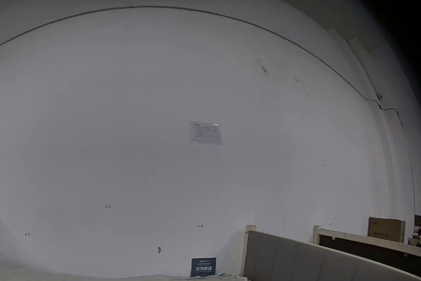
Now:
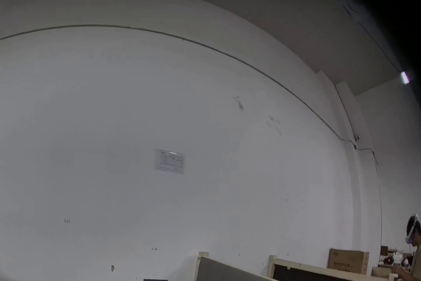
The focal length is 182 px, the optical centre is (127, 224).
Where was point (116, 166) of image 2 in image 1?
[151, 144]
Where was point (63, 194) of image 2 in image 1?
[100, 180]
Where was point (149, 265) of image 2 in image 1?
[196, 244]
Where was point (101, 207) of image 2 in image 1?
[141, 188]
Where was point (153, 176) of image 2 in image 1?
[191, 150]
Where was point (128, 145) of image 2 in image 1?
[160, 122]
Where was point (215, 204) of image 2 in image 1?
[256, 174]
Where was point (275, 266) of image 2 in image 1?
[320, 237]
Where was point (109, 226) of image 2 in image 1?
[152, 206]
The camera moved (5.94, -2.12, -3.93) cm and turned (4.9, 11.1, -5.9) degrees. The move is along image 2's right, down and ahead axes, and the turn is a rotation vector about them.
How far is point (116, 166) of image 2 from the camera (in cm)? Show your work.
In image 1: (151, 144)
Lens distortion: too large to triangulate
Depth by eye ≈ 121.9 cm
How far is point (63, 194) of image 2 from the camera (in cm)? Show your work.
In image 1: (100, 180)
Lens distortion: small
With the camera's turn undone = (100, 180) rotated by (-4.9, -11.1, 5.9) degrees = (67, 190)
Disparity in x = 67 - 63 = 4 px, too small to triangulate
Depth by eye ≈ 118.2 cm
